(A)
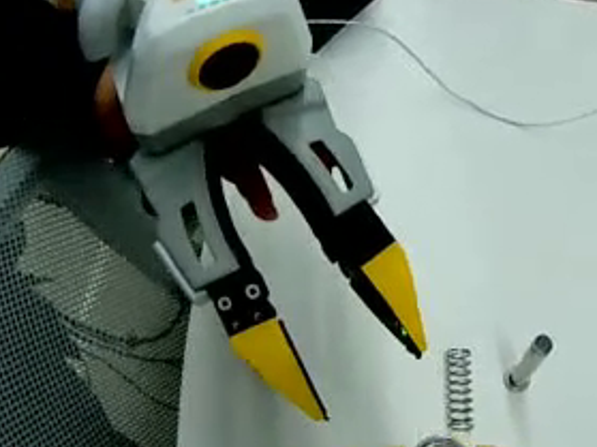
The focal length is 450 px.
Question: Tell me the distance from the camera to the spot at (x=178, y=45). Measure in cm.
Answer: 13.2

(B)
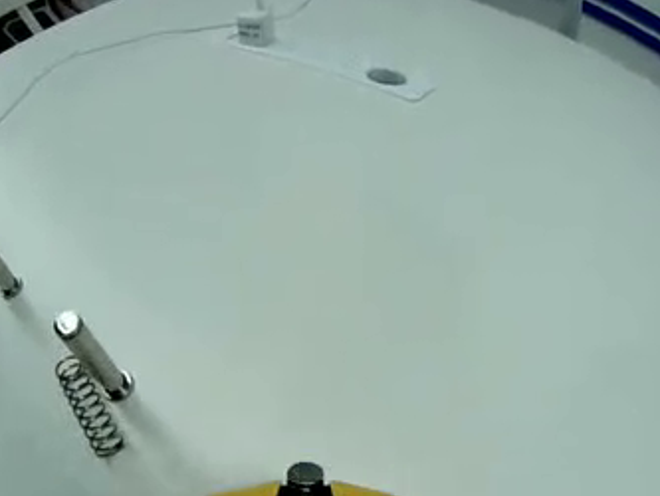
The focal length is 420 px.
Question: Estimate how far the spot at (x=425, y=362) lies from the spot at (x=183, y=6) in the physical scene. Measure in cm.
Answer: 68.9

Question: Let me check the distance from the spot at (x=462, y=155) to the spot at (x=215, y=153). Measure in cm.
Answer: 19.2

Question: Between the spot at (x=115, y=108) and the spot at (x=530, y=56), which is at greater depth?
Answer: spot at (x=530, y=56)

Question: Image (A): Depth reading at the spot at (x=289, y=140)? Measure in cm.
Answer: 19.3

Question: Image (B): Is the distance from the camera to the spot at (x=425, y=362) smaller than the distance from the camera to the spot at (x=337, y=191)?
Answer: Yes

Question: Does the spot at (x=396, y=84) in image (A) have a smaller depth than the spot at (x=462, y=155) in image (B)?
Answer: No

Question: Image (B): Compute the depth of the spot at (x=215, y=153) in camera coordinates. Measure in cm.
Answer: 30.0

